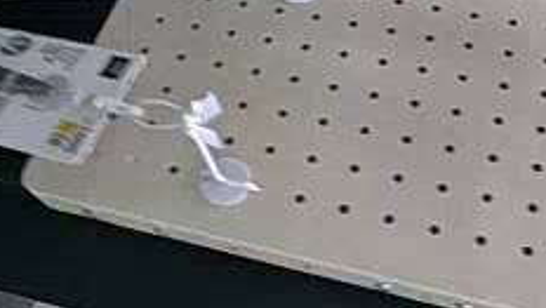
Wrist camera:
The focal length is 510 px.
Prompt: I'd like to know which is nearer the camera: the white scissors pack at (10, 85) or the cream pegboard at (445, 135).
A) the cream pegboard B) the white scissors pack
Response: B)

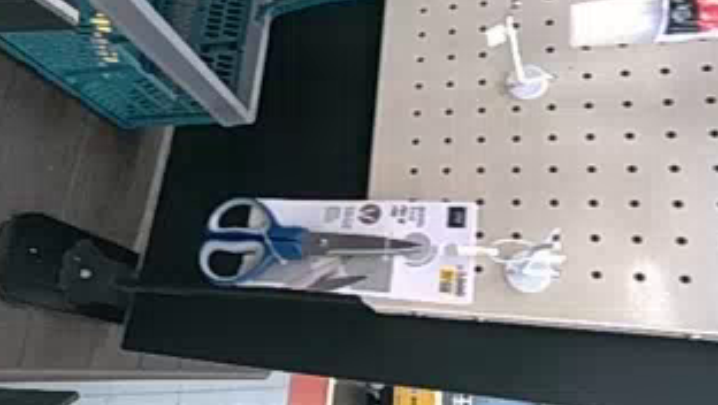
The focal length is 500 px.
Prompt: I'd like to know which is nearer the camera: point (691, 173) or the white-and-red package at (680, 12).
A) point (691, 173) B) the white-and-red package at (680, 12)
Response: B)

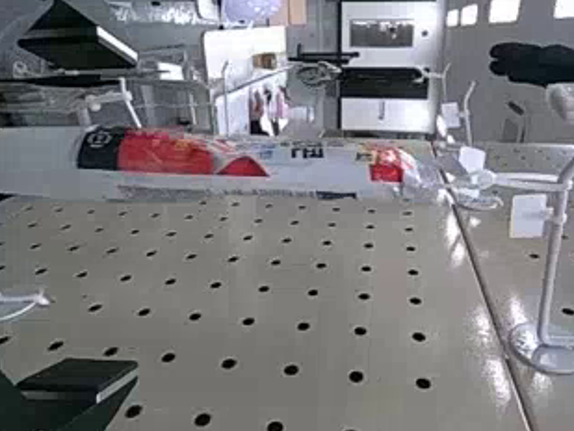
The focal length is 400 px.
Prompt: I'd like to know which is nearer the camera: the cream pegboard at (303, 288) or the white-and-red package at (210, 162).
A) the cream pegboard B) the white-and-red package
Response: B)

